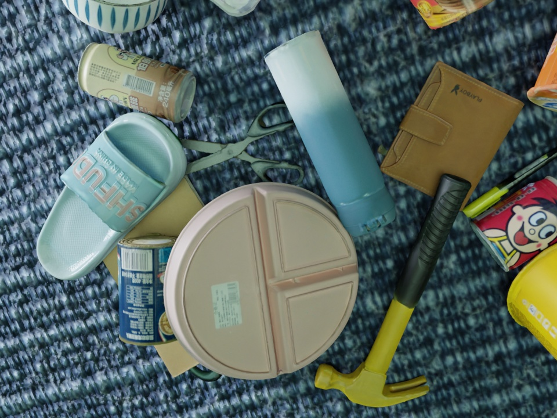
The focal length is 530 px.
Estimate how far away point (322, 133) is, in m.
0.534
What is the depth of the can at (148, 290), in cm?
59.8
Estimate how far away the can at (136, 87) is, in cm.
58.3
